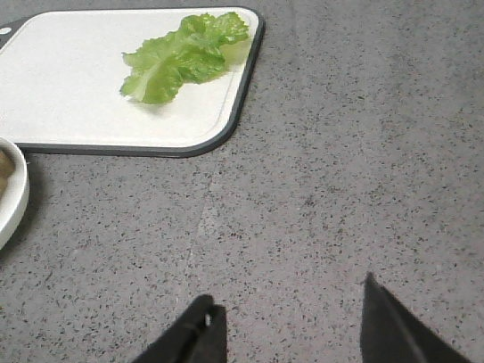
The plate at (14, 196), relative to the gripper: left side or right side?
left

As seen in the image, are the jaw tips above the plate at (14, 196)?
no

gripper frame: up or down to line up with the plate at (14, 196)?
down

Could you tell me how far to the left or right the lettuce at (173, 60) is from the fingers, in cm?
left by 11.6 centimetres

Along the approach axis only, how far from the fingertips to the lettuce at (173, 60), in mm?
369 millimetres

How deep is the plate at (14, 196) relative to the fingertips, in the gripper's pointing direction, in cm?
24.0 centimetres

